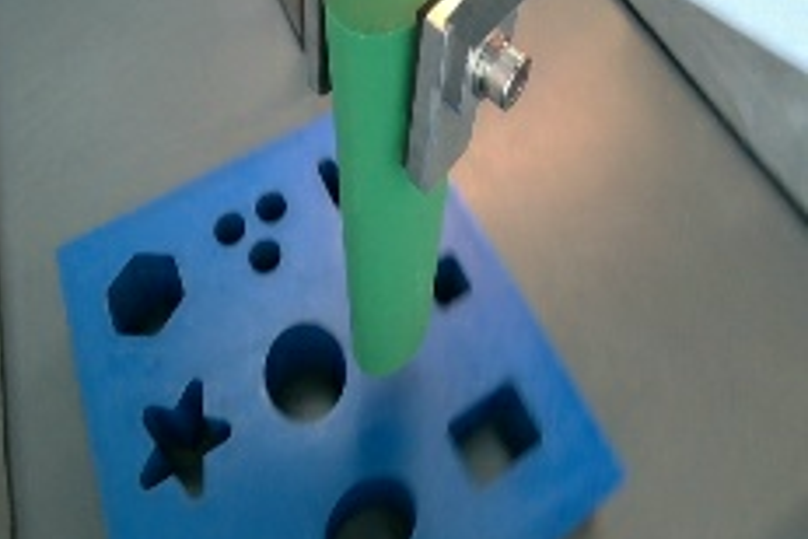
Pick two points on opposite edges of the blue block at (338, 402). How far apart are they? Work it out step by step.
True size ≈ 22.8 cm
Edge pixels: (105, 519), (527, 308)
Size in pixels = √((527 − 105)² + (519 − 308)²) = 472 px
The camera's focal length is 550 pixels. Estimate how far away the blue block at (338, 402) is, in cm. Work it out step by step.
Depth = focal length × true size / size in pixels = 550 × 22.8 / 472 = 26.6 cm
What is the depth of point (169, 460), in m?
0.305
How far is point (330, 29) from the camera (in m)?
0.124
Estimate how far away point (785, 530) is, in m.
0.301
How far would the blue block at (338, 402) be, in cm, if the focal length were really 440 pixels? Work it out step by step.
Depth = focal length × true size / size in pixels = 440 × 22.8 / 472 = 21.3 cm
